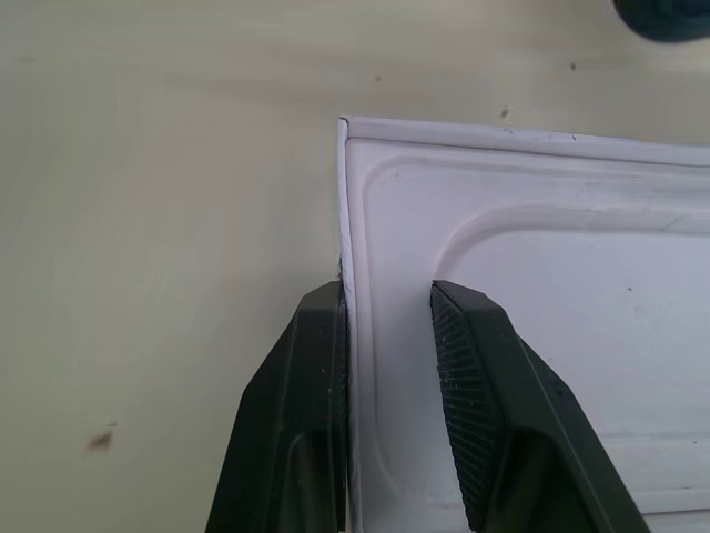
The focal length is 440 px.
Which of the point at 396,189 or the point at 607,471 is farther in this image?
the point at 396,189

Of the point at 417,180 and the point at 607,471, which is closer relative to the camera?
the point at 607,471

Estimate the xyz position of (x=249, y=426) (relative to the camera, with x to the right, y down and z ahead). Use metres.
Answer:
(-0.014, 0.023, 0.061)

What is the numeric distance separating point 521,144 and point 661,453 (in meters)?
0.079

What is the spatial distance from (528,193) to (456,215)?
0.069ft

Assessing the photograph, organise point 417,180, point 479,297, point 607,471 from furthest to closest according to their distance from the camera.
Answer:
point 417,180 > point 479,297 > point 607,471

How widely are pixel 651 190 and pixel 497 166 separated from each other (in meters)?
0.044

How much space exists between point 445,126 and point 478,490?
0.084m

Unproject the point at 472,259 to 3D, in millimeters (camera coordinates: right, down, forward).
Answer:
(31, -2, 110)

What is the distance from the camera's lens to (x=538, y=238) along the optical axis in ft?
0.377

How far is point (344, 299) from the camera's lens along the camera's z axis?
8.5 centimetres

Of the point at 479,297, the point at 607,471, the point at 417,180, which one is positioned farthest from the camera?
the point at 417,180

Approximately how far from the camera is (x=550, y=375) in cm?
6.6

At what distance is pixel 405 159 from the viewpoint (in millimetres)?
111

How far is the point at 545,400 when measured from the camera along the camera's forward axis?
0.203ft

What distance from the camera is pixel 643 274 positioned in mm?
114

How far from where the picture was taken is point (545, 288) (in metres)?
0.110

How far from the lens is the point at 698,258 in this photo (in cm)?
11.8

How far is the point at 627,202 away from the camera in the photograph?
0.115 m

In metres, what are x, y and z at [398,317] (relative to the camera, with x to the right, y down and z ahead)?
(0.011, 0.011, 0.095)

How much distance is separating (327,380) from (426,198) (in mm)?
61

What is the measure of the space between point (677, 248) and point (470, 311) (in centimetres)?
8.3
